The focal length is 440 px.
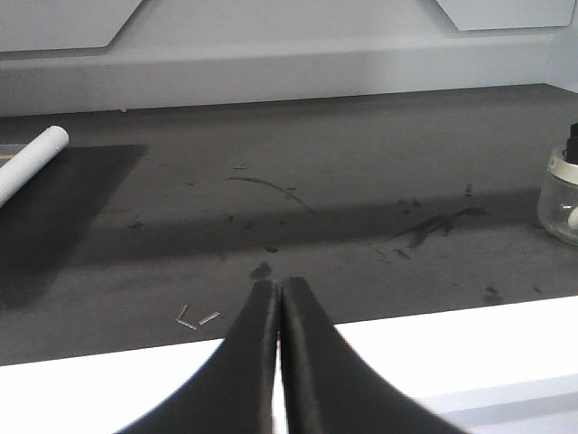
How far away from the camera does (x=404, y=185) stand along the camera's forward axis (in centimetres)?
57.3

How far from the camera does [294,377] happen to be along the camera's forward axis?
0.263ft

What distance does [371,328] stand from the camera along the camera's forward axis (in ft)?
1.031

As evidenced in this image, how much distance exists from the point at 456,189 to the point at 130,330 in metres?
0.410

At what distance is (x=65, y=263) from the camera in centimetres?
43.5

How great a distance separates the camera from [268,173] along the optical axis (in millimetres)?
624

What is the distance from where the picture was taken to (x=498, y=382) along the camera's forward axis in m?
0.276

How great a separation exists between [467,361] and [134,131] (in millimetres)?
689

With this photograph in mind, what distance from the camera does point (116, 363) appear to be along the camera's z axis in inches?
11.55

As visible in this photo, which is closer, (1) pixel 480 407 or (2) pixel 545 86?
(1) pixel 480 407

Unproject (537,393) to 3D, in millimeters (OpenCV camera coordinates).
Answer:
(163, 125, 284)

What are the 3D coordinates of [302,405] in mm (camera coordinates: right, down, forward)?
(3, 31, 67)

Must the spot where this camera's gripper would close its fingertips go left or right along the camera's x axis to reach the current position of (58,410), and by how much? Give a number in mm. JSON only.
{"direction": "left", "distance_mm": 129}

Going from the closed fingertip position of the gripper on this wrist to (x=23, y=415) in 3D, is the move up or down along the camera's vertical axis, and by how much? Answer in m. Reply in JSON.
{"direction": "down", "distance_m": 0.096}

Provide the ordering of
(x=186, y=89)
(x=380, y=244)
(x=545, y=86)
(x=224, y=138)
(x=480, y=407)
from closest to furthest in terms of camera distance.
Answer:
1. (x=480, y=407)
2. (x=380, y=244)
3. (x=224, y=138)
4. (x=186, y=89)
5. (x=545, y=86)

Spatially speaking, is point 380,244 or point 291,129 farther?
point 291,129

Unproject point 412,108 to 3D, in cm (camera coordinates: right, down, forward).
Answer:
(26.4, -17.6, 89.4)

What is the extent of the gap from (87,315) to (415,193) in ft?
1.270

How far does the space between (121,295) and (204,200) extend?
0.187 m

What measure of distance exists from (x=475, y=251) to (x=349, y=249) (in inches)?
4.71

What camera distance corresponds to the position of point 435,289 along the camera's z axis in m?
0.381

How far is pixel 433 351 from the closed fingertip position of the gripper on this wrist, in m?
0.215

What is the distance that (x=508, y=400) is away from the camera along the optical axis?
28.2 centimetres

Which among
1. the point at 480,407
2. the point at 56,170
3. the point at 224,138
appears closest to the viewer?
the point at 480,407

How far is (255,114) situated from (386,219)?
1.548 ft

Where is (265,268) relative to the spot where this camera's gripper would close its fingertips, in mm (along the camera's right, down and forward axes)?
(-14, 37, 297)

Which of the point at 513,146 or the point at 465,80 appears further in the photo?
the point at 465,80
